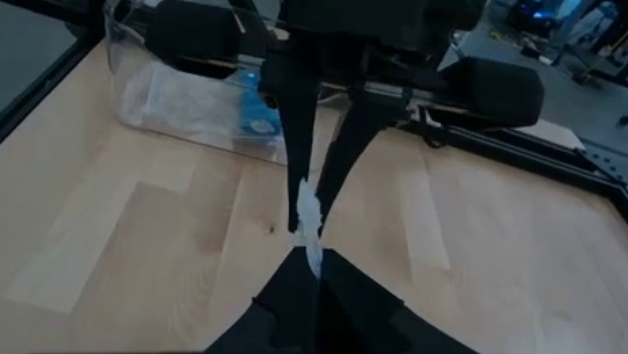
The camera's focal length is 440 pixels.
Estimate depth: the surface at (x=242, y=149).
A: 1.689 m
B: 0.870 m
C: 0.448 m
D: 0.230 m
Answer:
C: 0.448 m
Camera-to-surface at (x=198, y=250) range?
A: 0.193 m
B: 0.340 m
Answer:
B: 0.340 m
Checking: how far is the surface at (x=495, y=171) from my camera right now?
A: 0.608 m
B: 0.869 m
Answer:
A: 0.608 m
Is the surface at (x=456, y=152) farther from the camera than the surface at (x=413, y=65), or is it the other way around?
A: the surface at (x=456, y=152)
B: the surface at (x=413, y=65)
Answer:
A: the surface at (x=456, y=152)
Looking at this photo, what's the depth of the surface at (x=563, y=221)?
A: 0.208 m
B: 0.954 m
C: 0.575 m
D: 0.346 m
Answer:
C: 0.575 m
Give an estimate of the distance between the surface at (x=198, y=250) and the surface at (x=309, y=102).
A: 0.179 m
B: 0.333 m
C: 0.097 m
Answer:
A: 0.179 m
